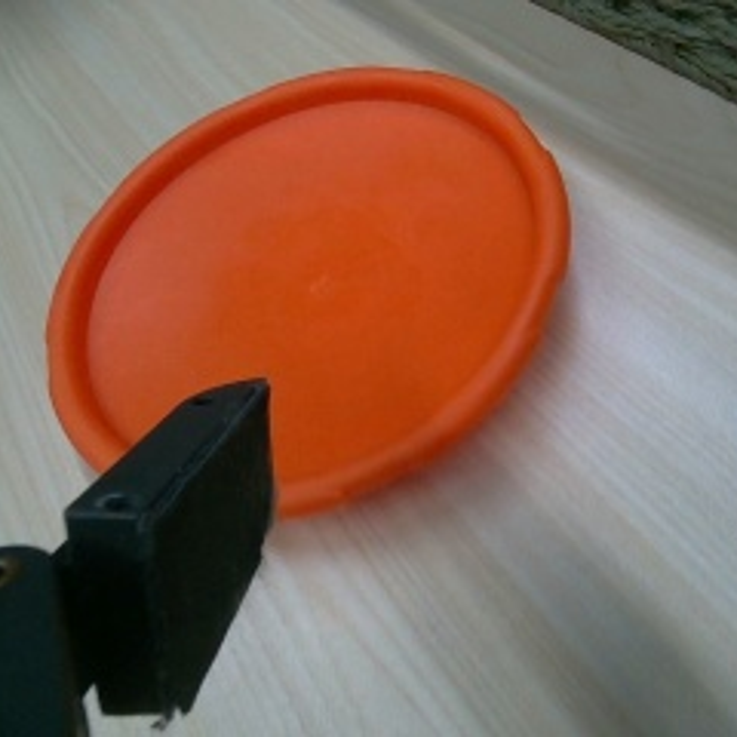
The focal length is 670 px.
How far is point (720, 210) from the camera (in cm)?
18.3
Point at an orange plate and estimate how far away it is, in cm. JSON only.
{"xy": [320, 253], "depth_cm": 20.2}
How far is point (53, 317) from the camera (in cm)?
19.1
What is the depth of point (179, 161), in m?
0.22
